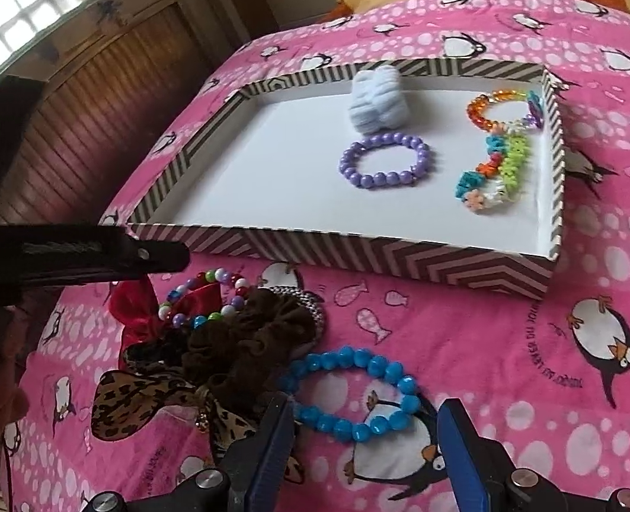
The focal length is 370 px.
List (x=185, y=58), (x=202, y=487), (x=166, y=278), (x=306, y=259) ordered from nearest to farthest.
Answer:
(x=202, y=487)
(x=306, y=259)
(x=166, y=278)
(x=185, y=58)

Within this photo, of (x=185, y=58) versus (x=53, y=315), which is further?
(x=185, y=58)

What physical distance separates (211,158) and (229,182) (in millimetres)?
62

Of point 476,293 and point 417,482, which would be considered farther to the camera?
point 476,293

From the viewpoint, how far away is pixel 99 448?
0.210 metres

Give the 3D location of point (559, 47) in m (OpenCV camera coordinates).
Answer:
(0.265, -0.259, 0.302)

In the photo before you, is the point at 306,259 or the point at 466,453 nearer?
the point at 466,453

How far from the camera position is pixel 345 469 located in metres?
0.149

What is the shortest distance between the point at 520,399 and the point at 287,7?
3.180ft

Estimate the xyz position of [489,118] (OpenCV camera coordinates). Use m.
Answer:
(0.140, -0.121, 0.267)

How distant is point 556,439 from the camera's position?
12.1 centimetres

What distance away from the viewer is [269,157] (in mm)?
335

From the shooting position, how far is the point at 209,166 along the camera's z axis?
1.211ft

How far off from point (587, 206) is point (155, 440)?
1.040 feet

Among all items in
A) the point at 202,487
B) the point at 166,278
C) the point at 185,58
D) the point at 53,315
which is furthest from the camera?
the point at 185,58

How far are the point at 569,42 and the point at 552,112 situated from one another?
0.215 m

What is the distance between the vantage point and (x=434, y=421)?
0.491 ft

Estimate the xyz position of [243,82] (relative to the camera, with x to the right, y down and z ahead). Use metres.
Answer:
(-0.106, -0.251, 0.478)

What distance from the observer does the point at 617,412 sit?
11.4 cm

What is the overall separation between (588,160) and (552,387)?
17.9cm

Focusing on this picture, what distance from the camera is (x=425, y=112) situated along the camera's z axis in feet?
0.975

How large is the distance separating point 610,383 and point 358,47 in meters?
0.466

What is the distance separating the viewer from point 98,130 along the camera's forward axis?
1.717 feet
